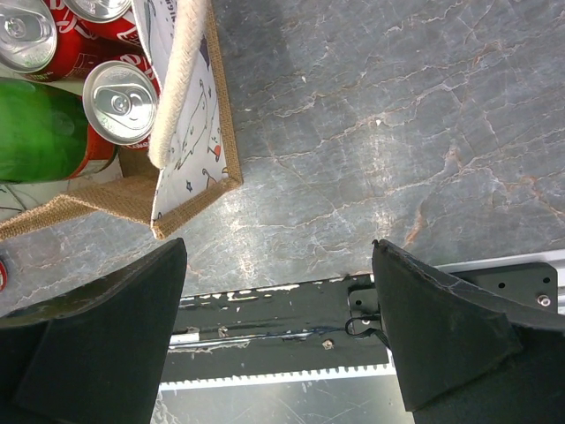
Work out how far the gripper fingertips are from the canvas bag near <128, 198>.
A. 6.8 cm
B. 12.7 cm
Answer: B.
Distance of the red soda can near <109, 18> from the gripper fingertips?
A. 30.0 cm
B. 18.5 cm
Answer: B.
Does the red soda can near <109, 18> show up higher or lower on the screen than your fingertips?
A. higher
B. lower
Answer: A.
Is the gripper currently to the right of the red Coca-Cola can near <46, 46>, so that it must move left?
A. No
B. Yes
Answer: B.
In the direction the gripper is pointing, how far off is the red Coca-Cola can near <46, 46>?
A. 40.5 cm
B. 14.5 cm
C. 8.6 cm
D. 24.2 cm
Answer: B.
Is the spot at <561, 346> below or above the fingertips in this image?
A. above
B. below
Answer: B.
